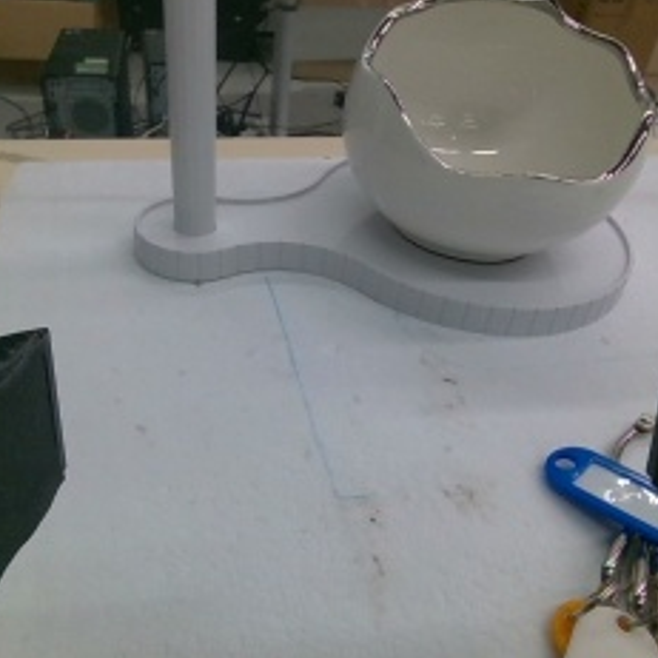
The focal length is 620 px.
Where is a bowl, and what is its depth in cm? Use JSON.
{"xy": [499, 106], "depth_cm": 32.3}
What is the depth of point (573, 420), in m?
0.24
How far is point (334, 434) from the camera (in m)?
0.22
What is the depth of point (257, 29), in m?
2.59
